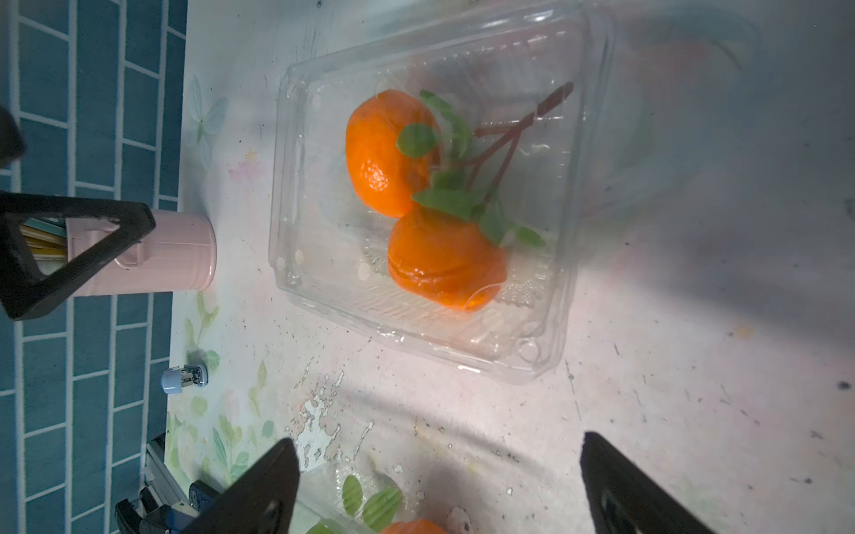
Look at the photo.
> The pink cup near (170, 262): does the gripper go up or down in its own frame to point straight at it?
Down.
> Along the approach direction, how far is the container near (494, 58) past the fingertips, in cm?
15.6 cm.
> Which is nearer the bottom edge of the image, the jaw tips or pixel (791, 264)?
The jaw tips.
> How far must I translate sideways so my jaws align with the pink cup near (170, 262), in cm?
29.4 cm left.
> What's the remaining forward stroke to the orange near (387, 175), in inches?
3.7 in.
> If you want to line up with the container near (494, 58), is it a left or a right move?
Right.
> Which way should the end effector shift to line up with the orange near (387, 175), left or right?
Left.
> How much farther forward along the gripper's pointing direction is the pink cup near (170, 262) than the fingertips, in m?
0.242 m.
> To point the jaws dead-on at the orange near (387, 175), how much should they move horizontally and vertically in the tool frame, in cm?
2.4 cm left, 6.3 cm up.
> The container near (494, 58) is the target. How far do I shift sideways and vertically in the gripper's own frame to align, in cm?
3.6 cm right, 11.7 cm up.
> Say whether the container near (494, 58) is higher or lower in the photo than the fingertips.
Higher.
